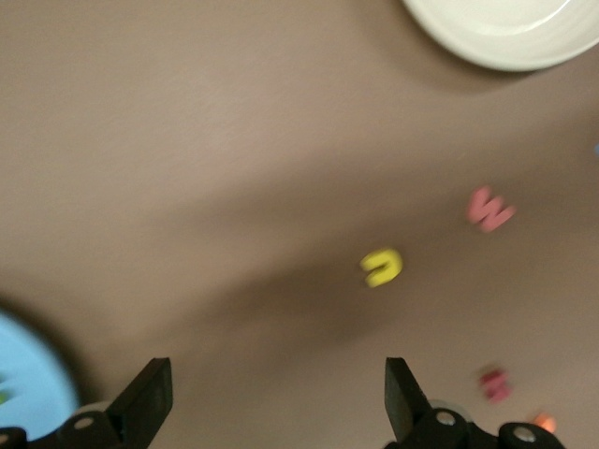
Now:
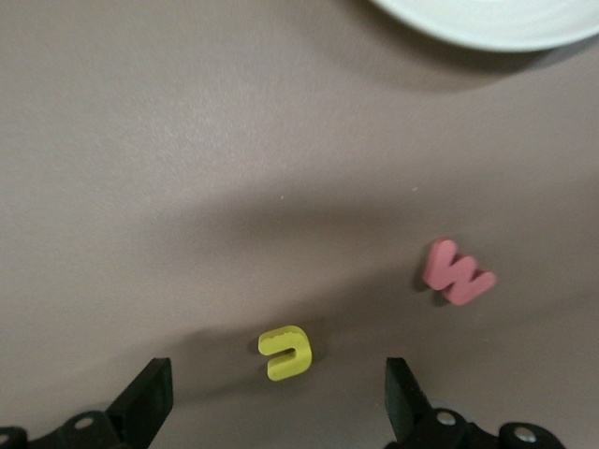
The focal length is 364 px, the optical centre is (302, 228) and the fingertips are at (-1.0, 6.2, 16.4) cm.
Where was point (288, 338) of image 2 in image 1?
[382, 257]
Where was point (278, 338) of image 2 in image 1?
[376, 257]
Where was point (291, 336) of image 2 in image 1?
[384, 255]
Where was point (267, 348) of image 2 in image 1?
[369, 265]
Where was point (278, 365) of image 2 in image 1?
[375, 276]
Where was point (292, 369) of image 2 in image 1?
[384, 278]
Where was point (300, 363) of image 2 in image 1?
[390, 273]
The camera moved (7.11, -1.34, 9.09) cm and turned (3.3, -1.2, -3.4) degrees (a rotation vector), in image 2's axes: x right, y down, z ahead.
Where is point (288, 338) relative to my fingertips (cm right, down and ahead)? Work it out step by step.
Match in image 1: (382, 257)
Lens distortion: small
Corrected for the turn = (382, 257) rotated by (-3.3, 1.2, 3.4) degrees = (388, 283)
Shift in x = 388 - 288 = 100 px
Pixels from centre = 388 - 302 = 86 px
Depth = (focal length · move right - pixels from centre · move ahead) / shift = (364 · 7.11 - 86 · 9.09) / 100 = (2588.04 - 781.74) / 100 = 1806.3 / 100 = 18.1 cm
Right of the camera = (x - centre x) · depth / focal length = (288 - 302) · 18.1 / 364 = -0.7 cm
Down from the camera = (y - centre y) · depth / focal length = (338 - 228) · 18.1 / 364 = 5.5 cm
Offset = (right, down, depth) - fingertips = (-0.7, 5.5, 18.1) - (-1.0, 6.2, 16.4) = (0.3, -0.7, 1.7) cm
Would the fingertips close on that exact spot? no
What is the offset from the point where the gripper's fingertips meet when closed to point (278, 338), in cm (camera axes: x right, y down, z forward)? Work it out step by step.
Match in image 1: (376, 257)
Lens distortion: small
Corrected for the turn = (376, 257) rotated by (-3.3, 1.2, 3.4) degrees = (382, 283)
Shift in x = 382 - 278 = 104 px
Pixels from centre = 382 - 302 = 80 px
Depth = (focal length · move right - pixels from centre · move ahead) / shift = (364 · 7.11 - 80 · 9.09) / 104 = (2588.04 - 727.2) / 104 = 1860.84 / 104 = 17.9 cm
Right of the camera = (x - centre x) · depth / focal length = (278 - 302) · 17.9 / 364 = -1.2 cm
Down from the camera = (y - centre y) · depth / focal length = (338 - 228) · 17.9 / 364 = 5.4 cm
Offset = (right, down, depth) - fingertips = (-1.2, 5.4, 17.9) - (-1.0, 6.2, 16.4) = (-0.2, -0.8, 1.5) cm
Would the fingertips close on that exact spot? no
